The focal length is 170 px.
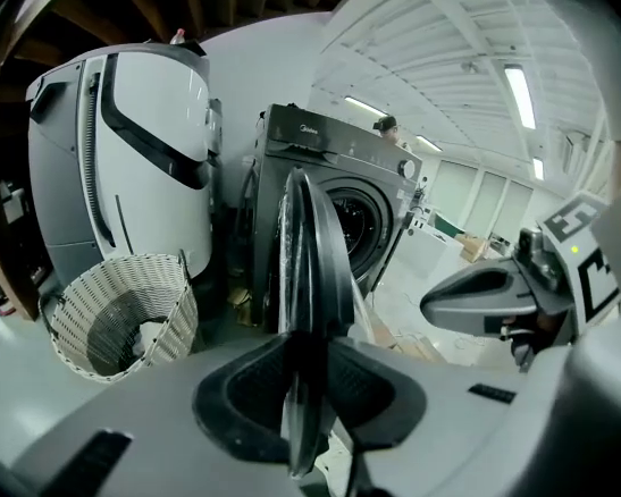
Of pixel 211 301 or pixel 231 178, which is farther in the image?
pixel 231 178

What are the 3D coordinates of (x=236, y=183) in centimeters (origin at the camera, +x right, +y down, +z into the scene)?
(-71.3, -64.0, 152.4)

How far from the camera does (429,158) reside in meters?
4.604

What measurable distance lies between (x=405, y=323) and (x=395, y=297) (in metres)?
0.366

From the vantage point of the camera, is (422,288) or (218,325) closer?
(218,325)

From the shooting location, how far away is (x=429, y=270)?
2197 millimetres

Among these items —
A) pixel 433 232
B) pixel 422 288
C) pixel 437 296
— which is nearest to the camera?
pixel 437 296

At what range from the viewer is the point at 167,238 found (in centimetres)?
44.9

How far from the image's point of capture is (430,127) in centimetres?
319.3

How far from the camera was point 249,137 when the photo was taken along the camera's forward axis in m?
1.437

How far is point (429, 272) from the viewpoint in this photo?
219.8 centimetres

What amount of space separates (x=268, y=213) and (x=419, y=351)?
1.396m

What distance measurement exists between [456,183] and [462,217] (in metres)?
1.050

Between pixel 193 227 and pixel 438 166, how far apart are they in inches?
257.22

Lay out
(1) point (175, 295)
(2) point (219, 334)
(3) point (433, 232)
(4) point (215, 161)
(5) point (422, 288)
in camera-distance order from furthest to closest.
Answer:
(3) point (433, 232), (5) point (422, 288), (4) point (215, 161), (2) point (219, 334), (1) point (175, 295)

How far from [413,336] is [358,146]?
1.599 metres

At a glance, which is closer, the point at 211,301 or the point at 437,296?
the point at 437,296

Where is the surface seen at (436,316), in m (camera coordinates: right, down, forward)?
(0.122, 0.065, 0.138)

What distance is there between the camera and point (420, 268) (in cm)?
229.3

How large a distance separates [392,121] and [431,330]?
6.435 ft

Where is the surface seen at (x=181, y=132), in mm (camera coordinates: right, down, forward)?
(-376, -346, 370)

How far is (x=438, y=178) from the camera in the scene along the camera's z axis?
14.892 feet

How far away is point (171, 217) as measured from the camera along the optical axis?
1.440ft
